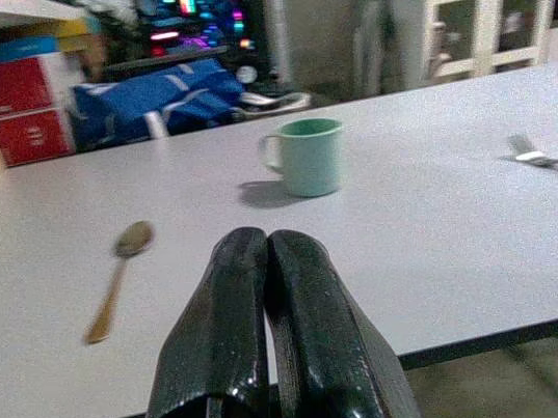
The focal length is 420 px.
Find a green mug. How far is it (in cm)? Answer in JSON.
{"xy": [307, 166], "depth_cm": 50.0}
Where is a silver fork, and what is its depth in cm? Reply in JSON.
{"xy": [527, 154], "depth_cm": 53.1}
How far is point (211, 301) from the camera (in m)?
0.072
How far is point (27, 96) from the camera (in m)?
0.868
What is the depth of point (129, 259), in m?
0.451
